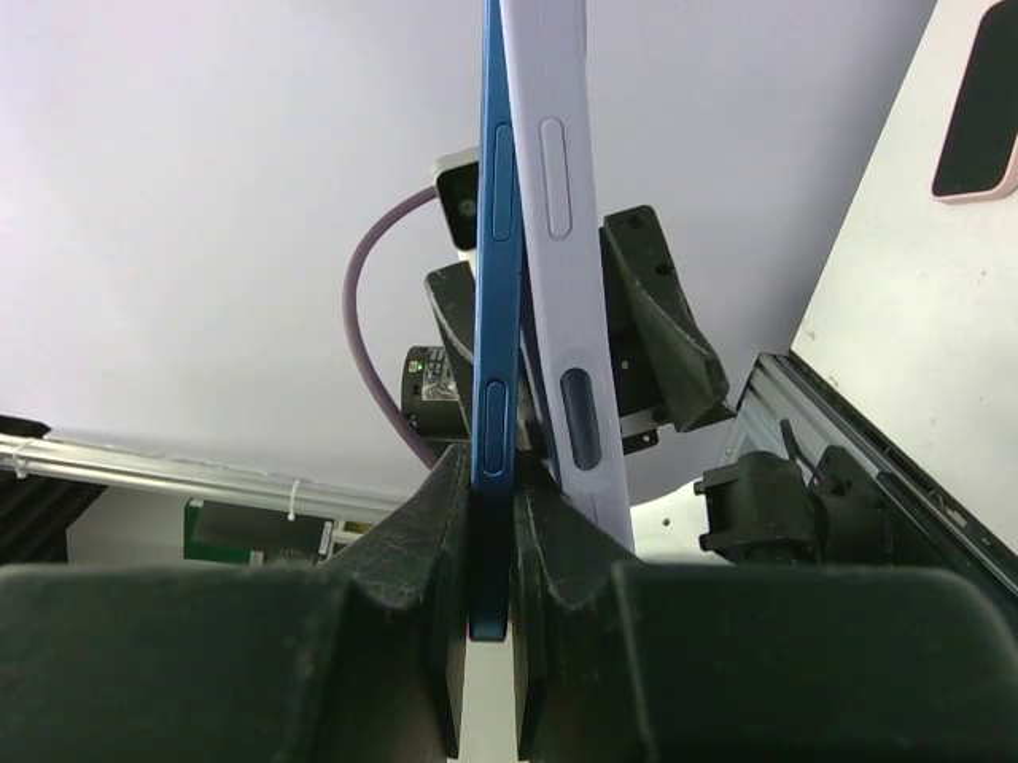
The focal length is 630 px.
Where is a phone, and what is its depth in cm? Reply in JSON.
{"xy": [546, 30], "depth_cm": 9.1}
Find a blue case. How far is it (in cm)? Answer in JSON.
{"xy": [500, 221], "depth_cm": 10.3}
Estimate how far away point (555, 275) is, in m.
0.098
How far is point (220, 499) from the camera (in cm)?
78.8
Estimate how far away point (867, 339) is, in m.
0.570
